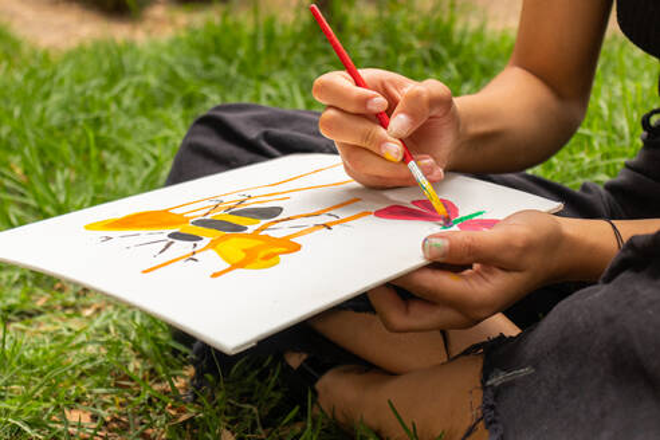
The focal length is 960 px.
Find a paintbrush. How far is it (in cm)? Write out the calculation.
Location: (382, 117)
Edges: (313, 4), (450, 224)
Span in pixels = √((450 − 313)² + (224 − 4)²) = 259 px
True span ≈ 17.5 cm
Depth = focal length × true span / span in pixels = 960 × 17.5 / 259 = 64.9 cm
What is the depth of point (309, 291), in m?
0.553
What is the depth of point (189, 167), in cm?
86.2
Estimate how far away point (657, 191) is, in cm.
73.7
